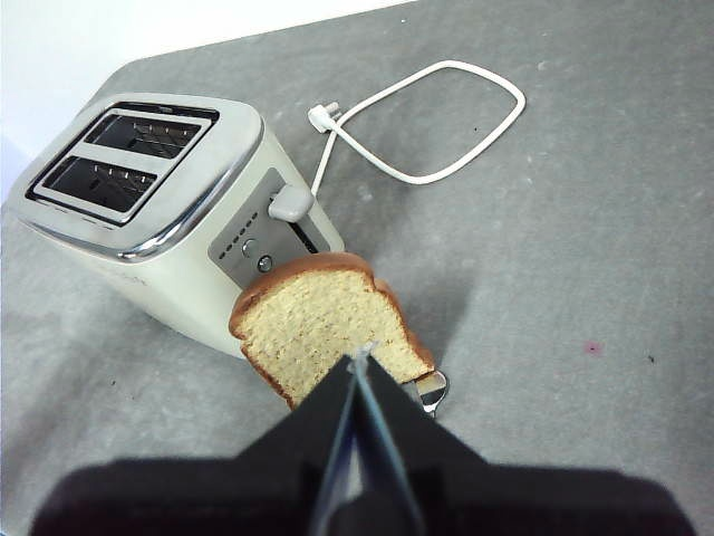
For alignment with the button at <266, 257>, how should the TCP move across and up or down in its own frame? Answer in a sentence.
To center the button at <266, 257> on the tool axis, the gripper moves 3.0 inches to the left and 2.3 inches down.
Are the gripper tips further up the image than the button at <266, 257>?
No.
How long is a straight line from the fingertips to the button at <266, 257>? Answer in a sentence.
I estimate 10.3 inches.
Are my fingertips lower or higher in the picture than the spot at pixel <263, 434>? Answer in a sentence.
The fingertips are higher in the picture.
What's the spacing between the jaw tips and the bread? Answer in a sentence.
That's about 6.6 inches.
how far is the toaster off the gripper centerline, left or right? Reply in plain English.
5.0 inches to the left to line up with the toaster.
